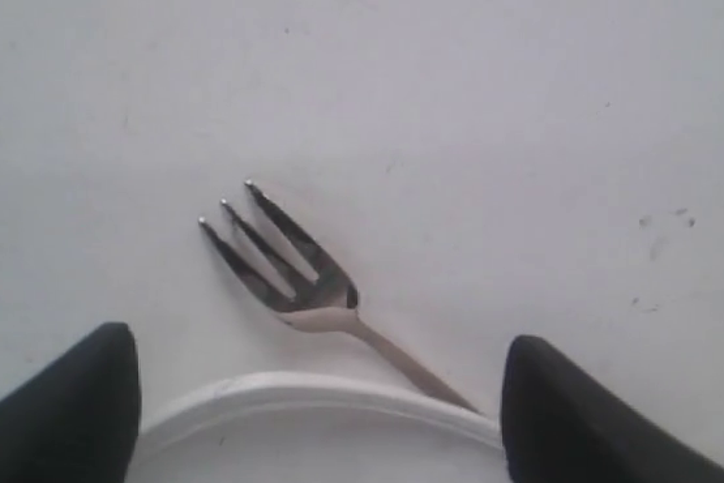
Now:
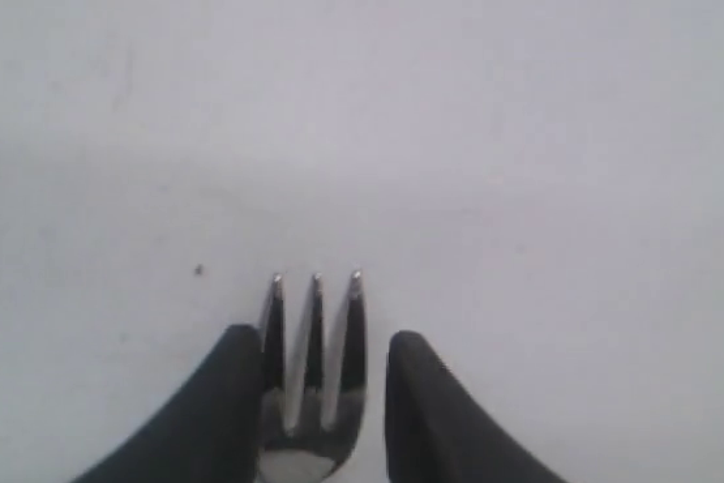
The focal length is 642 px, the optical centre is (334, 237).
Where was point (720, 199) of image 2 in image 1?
out of view
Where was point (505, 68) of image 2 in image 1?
out of view
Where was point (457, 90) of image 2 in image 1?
out of view
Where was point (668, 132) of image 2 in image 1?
out of view
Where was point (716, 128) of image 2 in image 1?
out of view
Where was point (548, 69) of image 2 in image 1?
out of view
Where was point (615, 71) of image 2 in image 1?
out of view
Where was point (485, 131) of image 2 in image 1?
out of view
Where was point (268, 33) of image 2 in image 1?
out of view
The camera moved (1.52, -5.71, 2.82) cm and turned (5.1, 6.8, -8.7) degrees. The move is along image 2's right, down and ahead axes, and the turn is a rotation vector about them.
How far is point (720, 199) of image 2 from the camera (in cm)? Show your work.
Same point in image 1: out of view, so can't triangulate
Depth ~ 16.0 cm
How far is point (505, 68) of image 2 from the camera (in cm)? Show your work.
Same point in image 1: out of view, so can't triangulate
Depth ~ 12.8 cm
